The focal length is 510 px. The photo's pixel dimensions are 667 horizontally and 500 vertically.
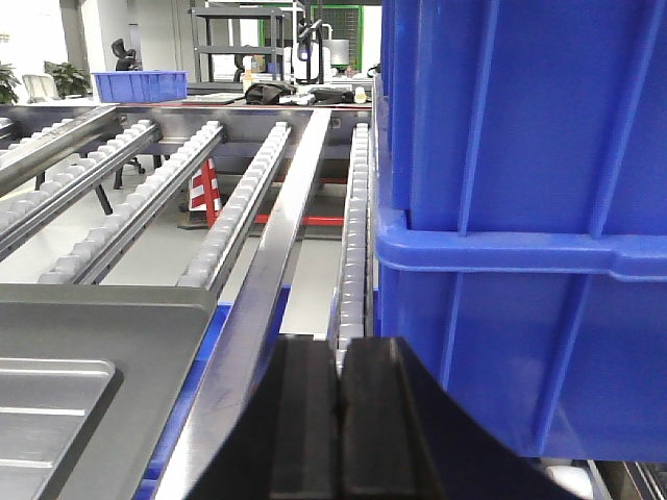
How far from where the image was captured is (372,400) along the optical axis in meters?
0.088

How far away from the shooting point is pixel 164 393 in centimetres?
36.7

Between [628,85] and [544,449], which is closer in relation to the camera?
[628,85]

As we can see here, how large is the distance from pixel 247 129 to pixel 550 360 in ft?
3.021

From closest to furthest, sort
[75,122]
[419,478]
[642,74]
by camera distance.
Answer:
1. [419,478]
2. [642,74]
3. [75,122]

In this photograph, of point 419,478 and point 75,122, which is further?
point 75,122

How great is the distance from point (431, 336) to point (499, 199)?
87mm

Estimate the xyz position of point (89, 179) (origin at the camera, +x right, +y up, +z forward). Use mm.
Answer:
(-405, 89, 862)

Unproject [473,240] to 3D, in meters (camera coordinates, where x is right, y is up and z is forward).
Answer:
(0.070, -0.003, 0.257)

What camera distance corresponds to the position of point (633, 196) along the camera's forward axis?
25.1 cm

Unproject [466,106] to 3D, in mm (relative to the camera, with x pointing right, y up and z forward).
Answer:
(61, 58, 237)

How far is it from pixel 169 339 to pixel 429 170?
0.911 ft

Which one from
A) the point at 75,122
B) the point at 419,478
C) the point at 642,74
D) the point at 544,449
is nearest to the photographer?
the point at 419,478

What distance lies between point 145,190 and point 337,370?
77.7 centimetres

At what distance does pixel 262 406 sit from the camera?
87 mm

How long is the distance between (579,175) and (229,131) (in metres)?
0.953

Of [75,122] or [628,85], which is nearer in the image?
[628,85]

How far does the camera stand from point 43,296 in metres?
0.483

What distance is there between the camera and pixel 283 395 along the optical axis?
9.0 centimetres

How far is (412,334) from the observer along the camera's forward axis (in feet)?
0.954

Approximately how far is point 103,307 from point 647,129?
0.439 meters

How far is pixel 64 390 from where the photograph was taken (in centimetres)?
37.6

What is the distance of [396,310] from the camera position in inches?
11.23
